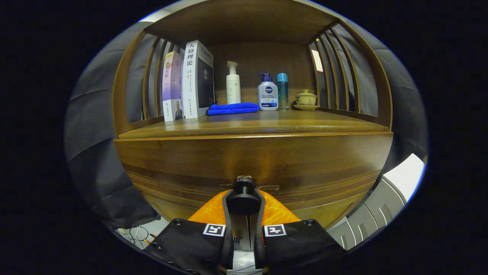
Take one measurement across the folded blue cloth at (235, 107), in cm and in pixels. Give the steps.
Physical span ≈ 13.1 cm
Opposite edges: (208, 110), (259, 106)
Apparent span = sqrt((259 - 208)^2 + (110 - 106)^2) = 51 px
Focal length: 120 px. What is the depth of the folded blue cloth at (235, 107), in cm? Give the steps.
Distance = focal length * physical span / apparent span = 120 * 13.1 / 51 = 30.8 cm
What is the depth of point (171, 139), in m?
0.138
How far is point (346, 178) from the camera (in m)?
0.134
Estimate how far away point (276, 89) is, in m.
0.338
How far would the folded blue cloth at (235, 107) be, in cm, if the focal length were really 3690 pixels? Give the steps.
Distance = focal length * physical span / apparent span = 3690 * 13.1 / 51 = 947.8 cm
